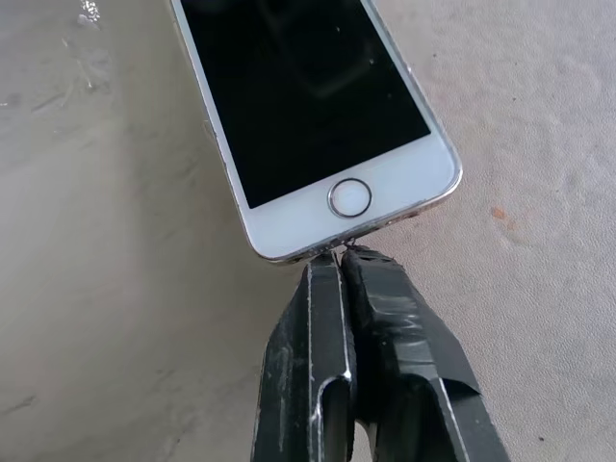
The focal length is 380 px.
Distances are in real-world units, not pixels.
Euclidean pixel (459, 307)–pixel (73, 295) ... 11.8 centimetres.
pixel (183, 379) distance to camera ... 11.0 centimetres.
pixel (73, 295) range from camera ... 12.2 centimetres.
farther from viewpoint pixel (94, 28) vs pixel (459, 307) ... Pixel (94, 28).
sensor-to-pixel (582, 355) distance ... 9.6 centimetres.
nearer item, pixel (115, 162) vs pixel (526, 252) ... Pixel (526, 252).
